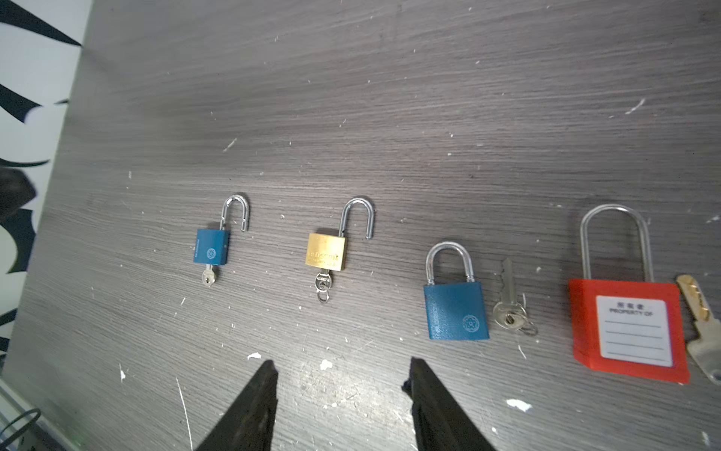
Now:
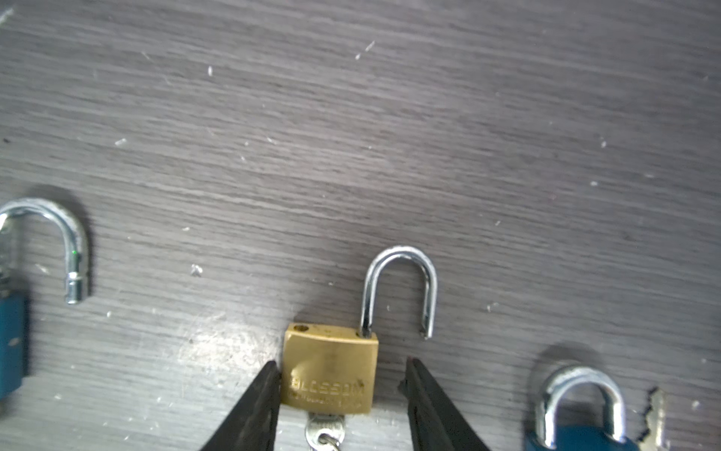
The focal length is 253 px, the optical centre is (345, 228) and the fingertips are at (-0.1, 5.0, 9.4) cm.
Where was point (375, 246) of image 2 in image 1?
[349, 198]
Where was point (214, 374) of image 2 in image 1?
[286, 260]
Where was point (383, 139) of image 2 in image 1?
[350, 154]
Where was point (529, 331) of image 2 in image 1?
[424, 230]
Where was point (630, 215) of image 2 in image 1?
[472, 165]
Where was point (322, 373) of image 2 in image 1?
[320, 250]
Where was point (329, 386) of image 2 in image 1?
[323, 256]
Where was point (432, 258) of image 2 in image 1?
[372, 200]
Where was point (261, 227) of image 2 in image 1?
[305, 196]
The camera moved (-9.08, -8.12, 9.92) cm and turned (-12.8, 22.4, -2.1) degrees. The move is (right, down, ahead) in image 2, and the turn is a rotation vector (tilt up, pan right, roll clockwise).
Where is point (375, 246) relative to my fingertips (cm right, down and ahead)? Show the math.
Match in image 1: (349, 198)
Lens distortion: small
Corrected for the turn = (349, 198) rotated by (12.8, -22.4, 2.1) degrees = (245, 131)
Shift in x = 245 − 375 = -130 px
Pixels from centre = 245 − 345 = -100 px
Depth = (focal length × move right − pixels from centre × move ahead) ÷ shift = (253 × (-9.08) − (-100) × 9.92) ÷ (-130) = (-2297.24 − (-992)) ÷ (-130) = -1305.24 ÷ (-130) = 10.0 cm
Right of the camera = (x − centre x) × depth ÷ focal length = (375 − 345) × 10.0 ÷ 253 = 1.2 cm
Down from the camera = (y − centre y) × depth ÷ focal length = (246 − 228) × 10.0 ÷ 253 = 0.7 cm
From the fingertips = (right, down, depth) − fingertips = (1.2, 0.7, 10.0) − (-0.1, 5.0, 9.4) = (1.3, -4.3, 0.6) cm
Would closing now pinch that exact spot? no
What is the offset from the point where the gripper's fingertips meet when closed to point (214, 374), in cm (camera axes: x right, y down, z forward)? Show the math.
Match in image 1: (286, 260)
Lens distortion: small
Corrected for the turn = (286, 260) rotated by (12.8, -22.4, 2.1) degrees = (164, 198)
Shift in y = 198 − 374 = -176 px
Pixels from centre = 198 − 228 = -30 px
Depth = (focal length × move down − pixels from centre × move ahead) ÷ shift = (253 × (-8.12) − (-30) × 9.92) ÷ (-176) = (-2054.36 − (-297.6)) ÷ (-176) = -1756.76 ÷ (-176) = 10.0 cm
Right of the camera ≈ -5.1 cm
Down from the camera ≈ 5.4 cm
From the fingertips = (right, down, depth) − fingertips = (-5.1, 5.4, 10.0) − (-0.1, 5.0, 9.4) = (-5.0, 0.4, 0.6) cm
Would closing now pinch that exact spot? no
